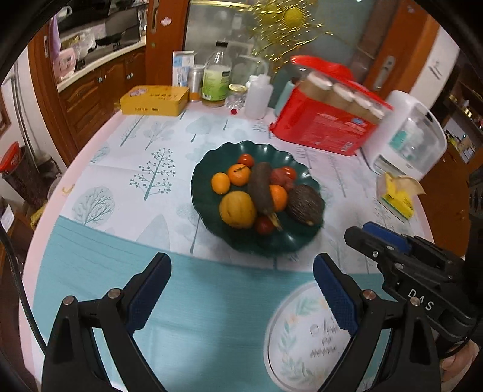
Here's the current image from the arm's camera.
- Would you say the big yellow-orange citrus is wider than 10 cm? Yes or no?
- no
- Where the dark green scalloped plate near (208, 217) currently is, that's where the small red tomato near (246, 159) should go; what's the move in the camera's left/right, up/down and forward/back directions? Answer in cm. A rough figure will do.
- left by 6 cm, down by 10 cm and back by 7 cm
- the spot where the dark green scalloped plate near (208, 217) is: what camera-relative move (left/right, up/down, forward/back) gets the big yellow-orange citrus near (237, 209) there? Answer in cm. A rough figure will do.
- left by 4 cm, down by 1 cm and forward by 1 cm
